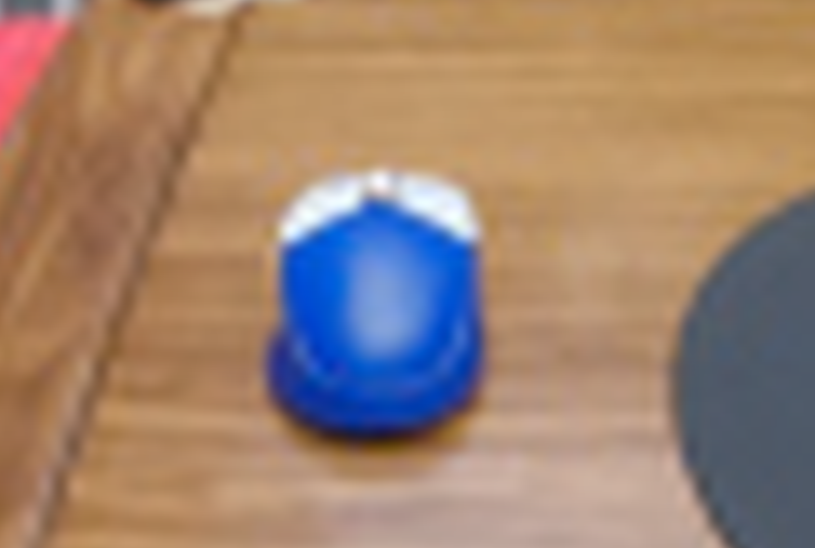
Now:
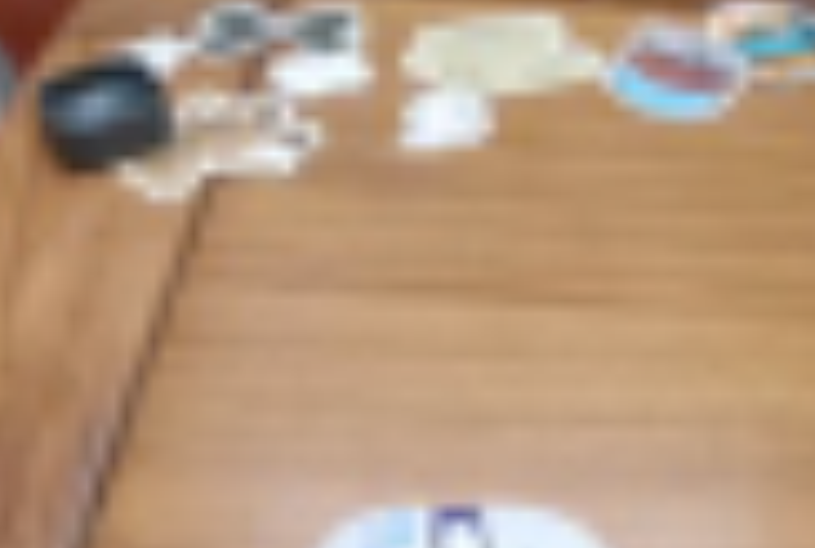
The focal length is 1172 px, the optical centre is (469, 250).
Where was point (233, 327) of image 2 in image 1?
[259, 76]
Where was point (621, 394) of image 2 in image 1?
[500, 95]
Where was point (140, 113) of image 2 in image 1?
out of view
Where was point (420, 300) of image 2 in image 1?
[377, 55]
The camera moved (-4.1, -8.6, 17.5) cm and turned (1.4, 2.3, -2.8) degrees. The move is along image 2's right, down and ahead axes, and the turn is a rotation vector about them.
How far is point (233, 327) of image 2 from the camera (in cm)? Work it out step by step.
In image 1: (259, 76)
Lens distortion: small
Corrected for the turn = (259, 76) rotated by (-1.4, -2.3, 2.8) degrees = (219, 93)
Parallax in y = 93 − 327 = -234 px
Pixels from centre = 93 − 250 = -157 px
Depth = (focal length × move down − pixels from centre × move ahead) / parallax = (1172 × (-8.6) − (-157) × 17.5) / (-234) = (-10079.2 − (-2747.5)) / (-234) = -7331.7 / (-234) = 31.3 cm
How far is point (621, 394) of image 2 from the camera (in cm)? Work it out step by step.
In image 1: (500, 95)
Lens distortion: small
Corrected for the turn = (500, 95) rotated by (-1.4, -2.3, 2.8) degrees = (460, 125)
Parallax in y = 125 − 394 = -269 px
Pixels from centre = 125 − 250 = -125 px
Depth = (focal length × move down − pixels from centre × move ahead) / parallax = (1172 × (-8.6) − (-125) × 17.5) / (-269) = (-10079.2 − (-2187.5)) / (-269) = -7891.7 / (-269) = 29.3 cm
